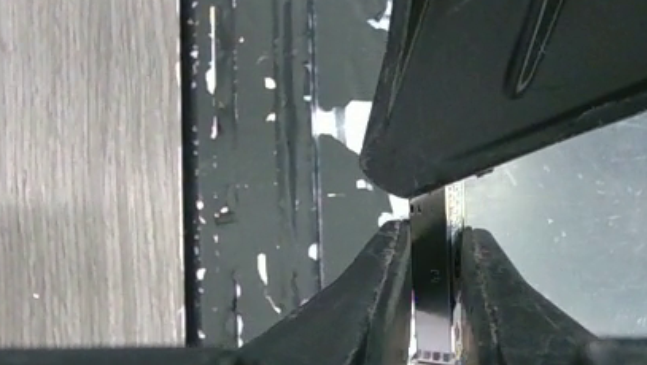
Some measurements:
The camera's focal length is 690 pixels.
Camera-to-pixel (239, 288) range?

It's 13.2 in away.

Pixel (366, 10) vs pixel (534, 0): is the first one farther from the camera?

Yes

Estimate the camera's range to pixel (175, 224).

Close to 12.6 in.

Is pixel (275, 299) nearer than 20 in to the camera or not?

Yes

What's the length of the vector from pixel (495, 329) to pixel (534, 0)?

1.9 in

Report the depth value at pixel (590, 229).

Depth: 17.5 in.

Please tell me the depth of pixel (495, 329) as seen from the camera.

Depth: 3.2 in.

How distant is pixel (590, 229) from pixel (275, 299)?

It comes to 8.9 in.

